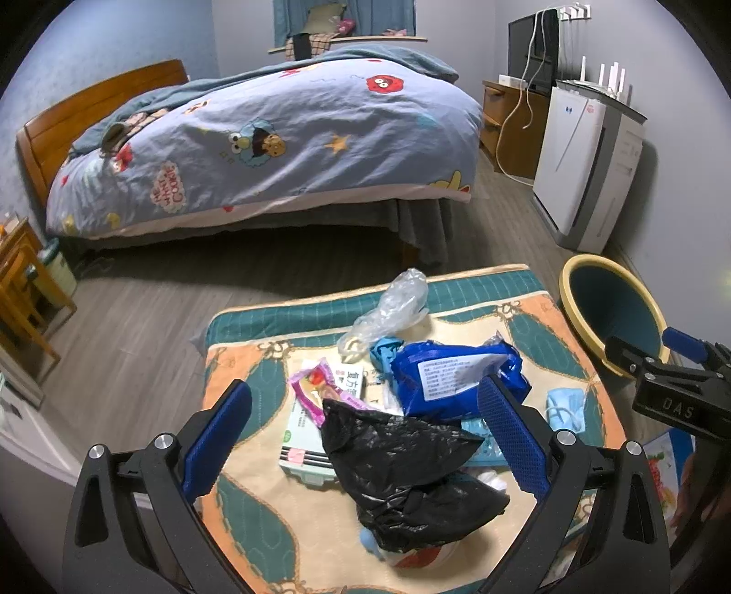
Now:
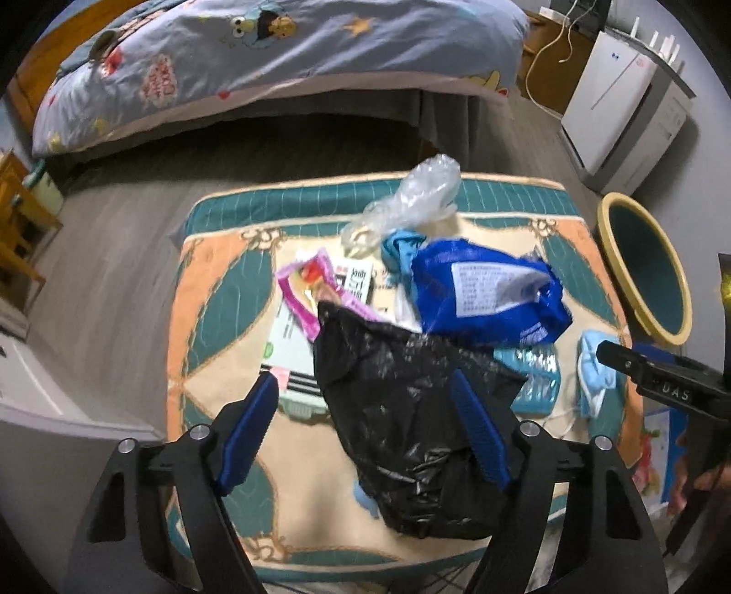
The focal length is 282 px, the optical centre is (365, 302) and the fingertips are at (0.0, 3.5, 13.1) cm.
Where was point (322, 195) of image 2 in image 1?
[320, 312]
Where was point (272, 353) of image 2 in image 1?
[290, 438]
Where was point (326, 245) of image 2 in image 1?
[326, 354]
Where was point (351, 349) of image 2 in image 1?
[346, 430]
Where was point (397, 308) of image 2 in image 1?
[385, 399]
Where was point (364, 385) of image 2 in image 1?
[356, 453]
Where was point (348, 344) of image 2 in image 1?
[344, 427]
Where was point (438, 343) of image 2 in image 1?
[411, 422]
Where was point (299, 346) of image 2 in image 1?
[310, 431]
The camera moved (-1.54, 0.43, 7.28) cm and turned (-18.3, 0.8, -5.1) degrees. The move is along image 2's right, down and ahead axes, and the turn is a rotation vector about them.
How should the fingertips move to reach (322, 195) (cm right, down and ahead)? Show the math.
Same point in image 1: (320, 312)
Lens distortion: too large to triangulate
Depth by eye ≈ 28.1 cm
Right of the camera ≈ -4.6 cm
Down from the camera ≈ -11.2 cm
From the fingertips = (right, down, depth) - fingertips = (-4.6, -11.2, 28.1) - (0.0, 3.5, 13.1) = (-4.6, -14.7, 15.0) cm
Between the fingers? no
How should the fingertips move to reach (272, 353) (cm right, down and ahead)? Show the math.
Same point in image 1: (290, 438)
Lens distortion: too large to triangulate
Depth by eye ≈ 20.6 cm
Right of the camera ≈ -7.2 cm
Down from the camera ≈ 4.0 cm
From the fingertips = (right, down, depth) - fingertips = (-7.2, 4.0, 20.6) - (0.0, 3.5, 13.1) = (-7.2, 0.5, 7.5) cm
Between the fingers? no
